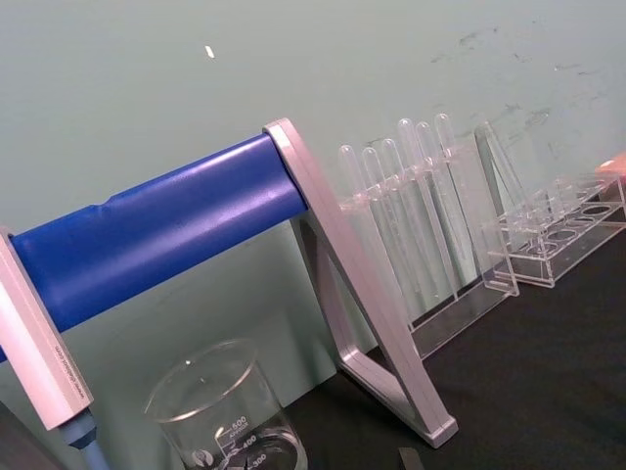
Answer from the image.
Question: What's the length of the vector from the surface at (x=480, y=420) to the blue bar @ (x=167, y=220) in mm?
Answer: 318

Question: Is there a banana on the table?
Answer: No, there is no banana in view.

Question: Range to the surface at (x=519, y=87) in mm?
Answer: 597

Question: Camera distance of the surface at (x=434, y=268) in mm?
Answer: 516

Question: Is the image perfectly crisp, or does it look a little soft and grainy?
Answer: It looks a little soft and grainy.

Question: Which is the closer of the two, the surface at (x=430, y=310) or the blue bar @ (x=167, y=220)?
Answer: blue bar @ (x=167, y=220)

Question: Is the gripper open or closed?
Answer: The photo doesn't show the gripper clearly enough to tell.

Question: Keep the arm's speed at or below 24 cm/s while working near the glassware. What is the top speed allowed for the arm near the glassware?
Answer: 24 cm/s

